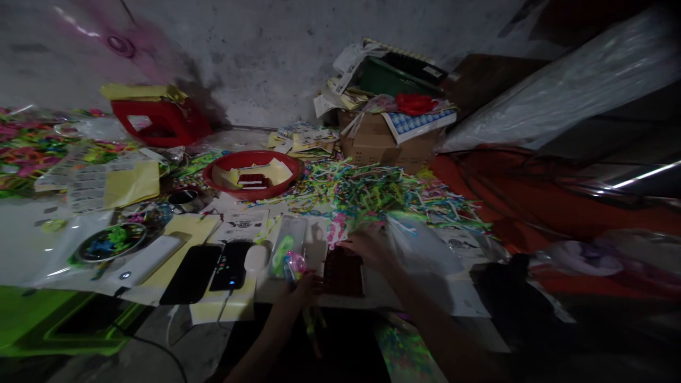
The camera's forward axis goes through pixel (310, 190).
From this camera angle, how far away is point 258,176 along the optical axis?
0.664 meters

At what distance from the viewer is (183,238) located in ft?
1.626

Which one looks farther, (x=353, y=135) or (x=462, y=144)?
(x=462, y=144)

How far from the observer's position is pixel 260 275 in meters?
0.415

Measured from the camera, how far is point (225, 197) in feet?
2.099

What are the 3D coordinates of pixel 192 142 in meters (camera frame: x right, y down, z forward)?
(-0.614, -0.334, 0.864)

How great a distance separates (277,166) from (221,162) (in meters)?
0.227

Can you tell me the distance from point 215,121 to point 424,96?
1203mm

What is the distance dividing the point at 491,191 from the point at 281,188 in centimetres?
91.6

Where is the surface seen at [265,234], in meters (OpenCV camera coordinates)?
(-0.138, 0.183, 0.516)

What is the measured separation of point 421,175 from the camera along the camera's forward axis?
855 mm

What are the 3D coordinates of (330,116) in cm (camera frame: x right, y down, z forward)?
(11.5, -55.0, 91.6)

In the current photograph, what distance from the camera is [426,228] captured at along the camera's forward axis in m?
0.525

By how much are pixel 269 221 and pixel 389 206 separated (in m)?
0.448

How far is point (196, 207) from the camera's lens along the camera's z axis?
1.934 feet

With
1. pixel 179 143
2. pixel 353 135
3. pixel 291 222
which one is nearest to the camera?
pixel 291 222

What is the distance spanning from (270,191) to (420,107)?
62.2cm

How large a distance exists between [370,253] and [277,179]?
486 millimetres

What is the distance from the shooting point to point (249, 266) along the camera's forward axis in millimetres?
423

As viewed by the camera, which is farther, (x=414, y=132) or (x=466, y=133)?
(x=466, y=133)

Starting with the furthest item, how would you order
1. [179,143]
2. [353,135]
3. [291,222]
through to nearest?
[179,143] → [353,135] → [291,222]

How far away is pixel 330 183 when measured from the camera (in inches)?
26.58

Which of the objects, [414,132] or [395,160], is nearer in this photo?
[414,132]
